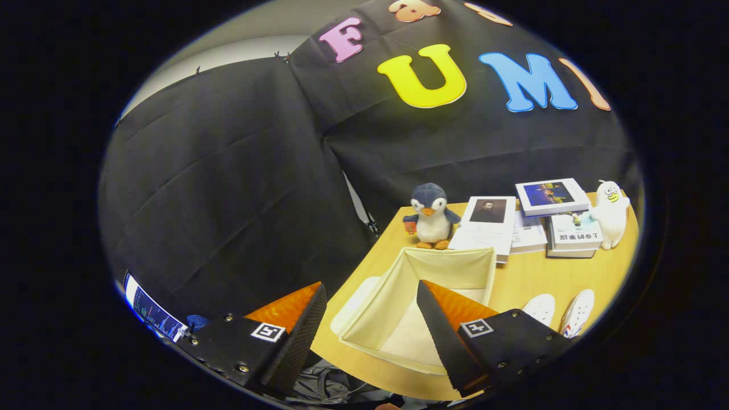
- camera-to-storage box at (402, 319) distance: 36.9 centimetres.
- the storage box at (402, 319) distance from pixel (398, 328): 2.9 centimetres.
- d_depth(pixel (466, 156), the penguin toy at (431, 216)): 15.9 centimetres.
- closer: pixel (398, 328) or pixel (446, 154): Pixel (398, 328).
- distance the penguin toy at (431, 216) to pixel (375, 105): 63.3 centimetres.
- pixel (459, 114) distance to camera: 56.9 centimetres.
- closest to lens, pixel (437, 240) or pixel (282, 175): Pixel (437, 240).
- measured depth of pixel (375, 105): 72.5 centimetres.
